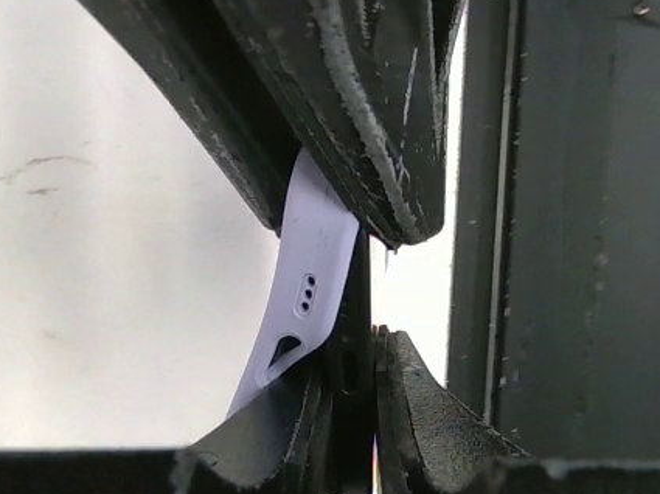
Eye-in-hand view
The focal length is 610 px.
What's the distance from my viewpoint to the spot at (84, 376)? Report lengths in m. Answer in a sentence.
Measured from the camera, the spot at (84, 376) is 0.337 m away.
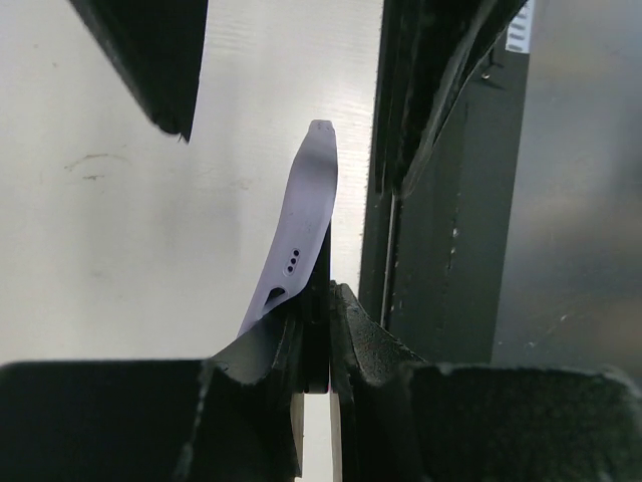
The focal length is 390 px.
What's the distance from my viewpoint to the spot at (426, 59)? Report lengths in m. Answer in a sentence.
Measured from the camera, the spot at (426, 59) is 0.065 m away.
